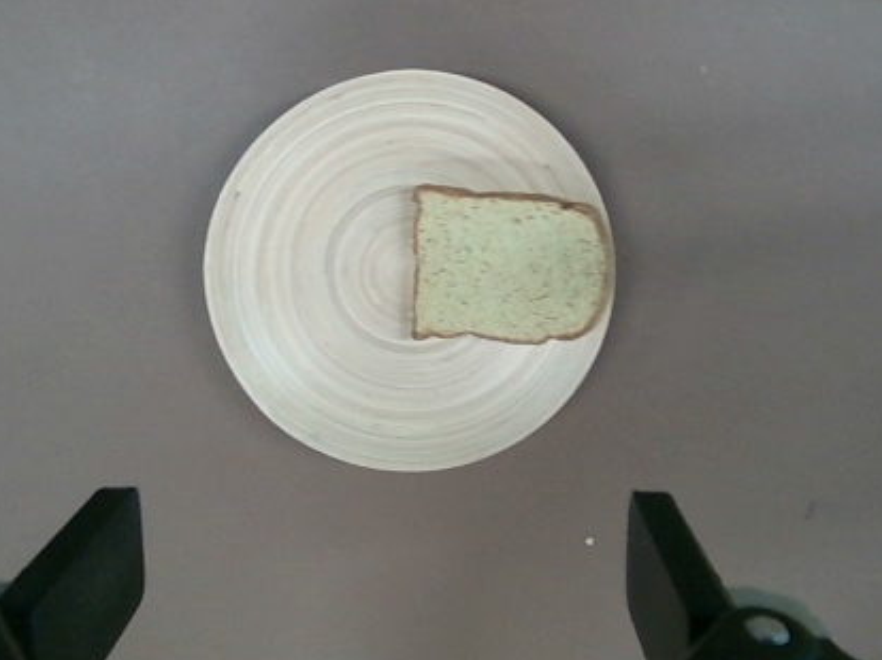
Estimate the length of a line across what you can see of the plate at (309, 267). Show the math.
Real span ≈ 30.4 cm
Opposite edges: (387, 73), (426, 470)
Span in the image = √((426 - 387)² + (470 - 73)²) = 399 px
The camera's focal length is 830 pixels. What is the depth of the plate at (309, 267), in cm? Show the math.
Distance = focal length · real span / span in the image = 830 · 30.4 / 399 = 63.2 cm
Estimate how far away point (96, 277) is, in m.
0.640
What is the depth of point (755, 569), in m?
0.692
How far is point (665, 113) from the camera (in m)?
0.638
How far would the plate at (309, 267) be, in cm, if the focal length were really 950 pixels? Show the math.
Distance = focal length · real span / span in the image = 950 · 30.4 / 399 = 72.4 cm
